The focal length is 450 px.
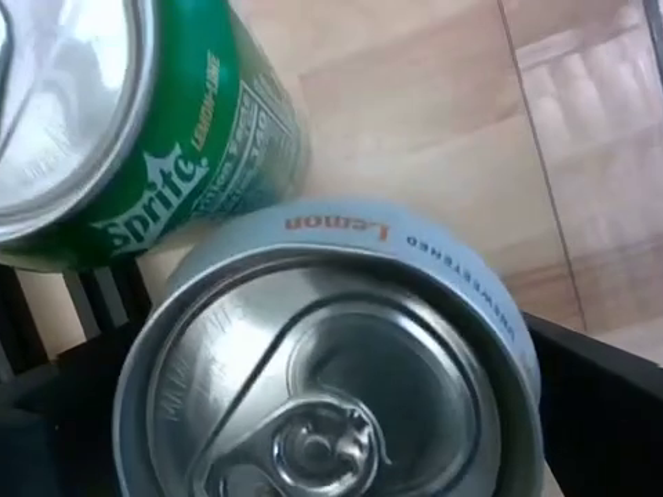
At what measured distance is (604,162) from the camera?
0.552 ft

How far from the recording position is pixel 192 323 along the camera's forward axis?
73mm

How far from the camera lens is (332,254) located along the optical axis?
70 mm

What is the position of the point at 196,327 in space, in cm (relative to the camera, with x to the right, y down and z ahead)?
(-2.2, 1.3, 7.3)

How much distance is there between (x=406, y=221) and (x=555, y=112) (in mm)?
120

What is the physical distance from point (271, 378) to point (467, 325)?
0.032 metres

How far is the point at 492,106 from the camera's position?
16.9cm

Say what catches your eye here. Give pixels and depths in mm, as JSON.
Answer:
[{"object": "green can", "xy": [49, 118], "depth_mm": 55}]

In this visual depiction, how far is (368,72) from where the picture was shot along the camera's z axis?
0.171 metres

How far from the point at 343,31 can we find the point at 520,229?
0.329 ft

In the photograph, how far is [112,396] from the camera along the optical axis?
0.072 m

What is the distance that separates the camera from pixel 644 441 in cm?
6.9

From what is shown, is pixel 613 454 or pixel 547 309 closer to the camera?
pixel 613 454

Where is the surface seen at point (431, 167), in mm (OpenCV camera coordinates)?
(38, -31, 172)

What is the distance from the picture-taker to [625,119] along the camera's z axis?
16.6cm

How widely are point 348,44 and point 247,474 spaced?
5.98 inches

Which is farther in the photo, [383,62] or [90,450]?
[383,62]
